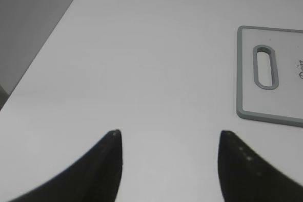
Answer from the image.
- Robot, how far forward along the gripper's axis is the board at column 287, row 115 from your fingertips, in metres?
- About 0.242 metres.
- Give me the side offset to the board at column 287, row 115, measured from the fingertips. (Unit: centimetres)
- Estimate: 18.1 centimetres right.
